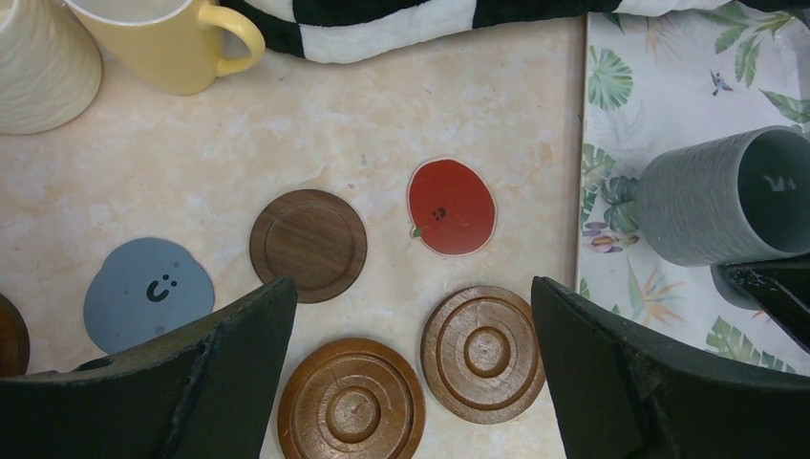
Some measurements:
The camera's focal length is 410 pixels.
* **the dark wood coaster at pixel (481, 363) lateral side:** Right
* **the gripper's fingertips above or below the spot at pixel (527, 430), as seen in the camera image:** Above
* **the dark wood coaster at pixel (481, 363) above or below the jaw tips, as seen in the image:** Below
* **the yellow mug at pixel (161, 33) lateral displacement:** Left: 5.8 in
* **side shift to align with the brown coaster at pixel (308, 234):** Left: 3.2 in
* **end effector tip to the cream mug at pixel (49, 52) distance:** 11.3 in
